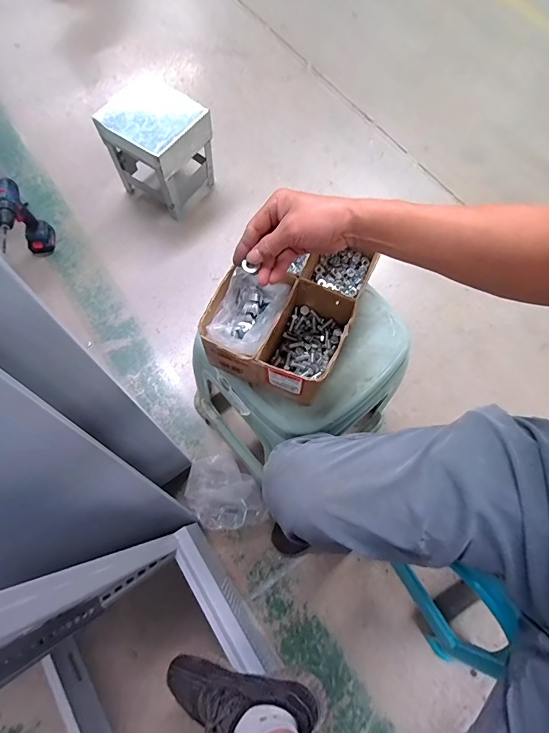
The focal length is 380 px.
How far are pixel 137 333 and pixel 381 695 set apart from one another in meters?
1.053

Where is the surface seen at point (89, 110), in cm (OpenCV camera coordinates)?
(-67.8, -93.4, 137.5)

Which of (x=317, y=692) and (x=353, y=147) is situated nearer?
(x=317, y=692)

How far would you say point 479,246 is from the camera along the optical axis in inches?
15.12

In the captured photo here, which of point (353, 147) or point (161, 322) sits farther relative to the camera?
point (353, 147)

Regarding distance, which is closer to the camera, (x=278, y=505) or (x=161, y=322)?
(x=278, y=505)

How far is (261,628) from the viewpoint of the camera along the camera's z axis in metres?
0.836

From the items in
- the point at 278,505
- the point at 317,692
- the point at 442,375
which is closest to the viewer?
the point at 278,505

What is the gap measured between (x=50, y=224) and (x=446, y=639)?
60.69 inches

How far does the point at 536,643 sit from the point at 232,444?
59.0 centimetres

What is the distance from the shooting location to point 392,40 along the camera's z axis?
4.858 ft

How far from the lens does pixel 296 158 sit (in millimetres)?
1329

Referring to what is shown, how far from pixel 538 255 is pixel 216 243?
99.9 centimetres

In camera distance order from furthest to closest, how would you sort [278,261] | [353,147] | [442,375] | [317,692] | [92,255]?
1. [353,147]
2. [92,255]
3. [442,375]
4. [317,692]
5. [278,261]

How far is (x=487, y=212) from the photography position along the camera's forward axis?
377mm

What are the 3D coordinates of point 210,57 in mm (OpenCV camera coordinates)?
(-259, -1253, 1531)

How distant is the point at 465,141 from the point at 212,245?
3.473 feet

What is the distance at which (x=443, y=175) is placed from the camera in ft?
4.274

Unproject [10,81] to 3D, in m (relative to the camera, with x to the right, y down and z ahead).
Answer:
(-1.009, -1.088, 1.433)

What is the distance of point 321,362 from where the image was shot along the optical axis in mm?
550

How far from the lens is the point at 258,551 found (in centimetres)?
89.8

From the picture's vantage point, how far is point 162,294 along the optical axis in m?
1.139

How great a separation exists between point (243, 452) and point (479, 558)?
1.668 ft
